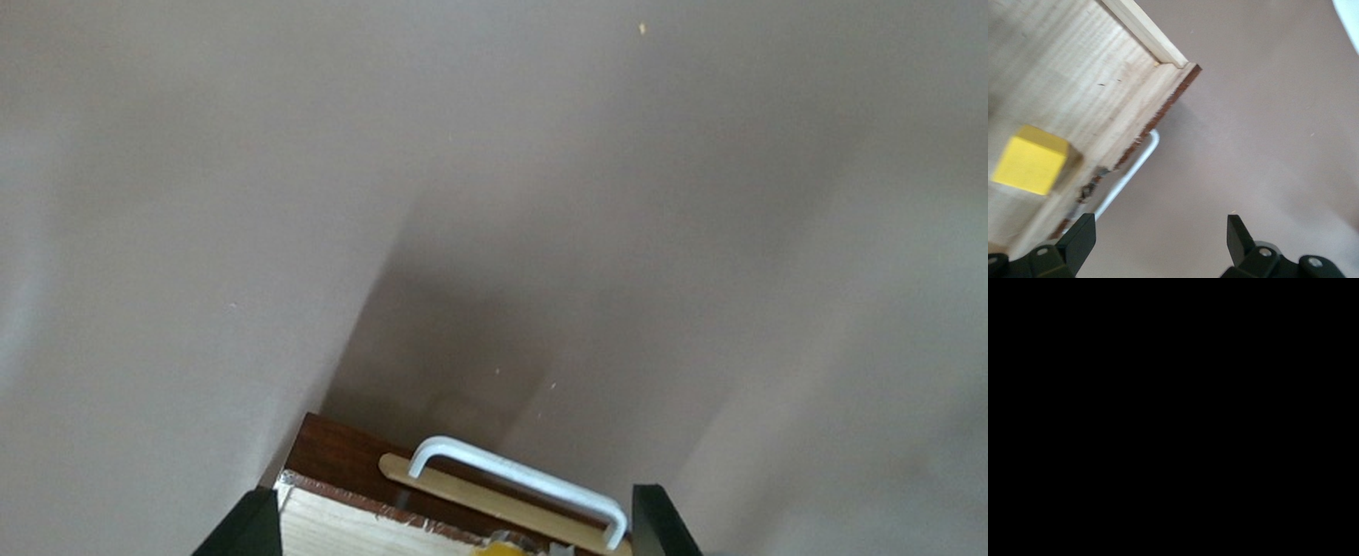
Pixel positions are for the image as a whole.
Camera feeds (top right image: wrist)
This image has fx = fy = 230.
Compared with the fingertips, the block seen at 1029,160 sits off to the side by 127 mm left.
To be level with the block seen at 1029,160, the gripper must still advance 48 mm.
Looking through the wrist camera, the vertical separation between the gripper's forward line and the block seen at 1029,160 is 40 mm up.
